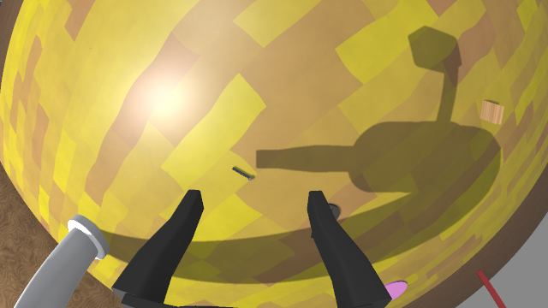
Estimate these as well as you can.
Operator: Quick one: the spot at pixel (241, 192) or the spot at pixel (366, 117), which is farther out from the camera?
Robot: Probably the spot at pixel (241, 192).
Operator: I want to know how far the bolt at (242, 174) is from the camera.
Robot: Roughly 19.6 centimetres from the viewpoint.
Operator: the depth at the cube at (491, 112)?
Robot: It's 15.0 centimetres away.
Operator: For this image, determine the depth of the spot at pixel (343, 195).
Robot: The depth is 20.9 centimetres.
Operator: Does the spot at pixel (170, 2) appear deeper in the image than the spot at pixel (414, 111)? Write 1 for yes and 0 for no.
Robot: 0
Operator: The spot at pixel (360, 12) — depth?
Robot: It's about 14.1 centimetres away.
Operator: I'm wondering how far the bolt at (242, 174) is from the cube at (491, 112).
Robot: Approximately 29.7 centimetres.
